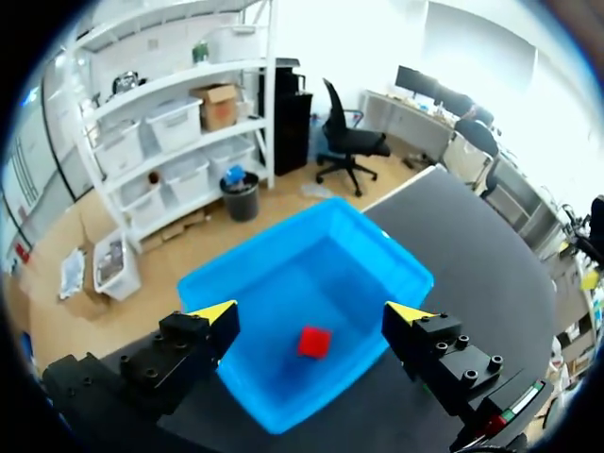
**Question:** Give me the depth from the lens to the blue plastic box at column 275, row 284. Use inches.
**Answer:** roughly 9.7 inches

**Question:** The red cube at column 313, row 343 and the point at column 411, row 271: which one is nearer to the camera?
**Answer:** the red cube at column 313, row 343

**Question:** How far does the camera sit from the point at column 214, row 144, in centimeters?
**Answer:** roughly 118.9 centimeters

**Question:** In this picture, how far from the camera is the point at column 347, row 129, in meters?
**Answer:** roughly 1.291 meters

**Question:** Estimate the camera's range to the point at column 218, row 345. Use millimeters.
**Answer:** roughly 76 millimeters

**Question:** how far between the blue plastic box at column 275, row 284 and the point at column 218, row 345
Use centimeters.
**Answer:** roughly 17.2 centimeters

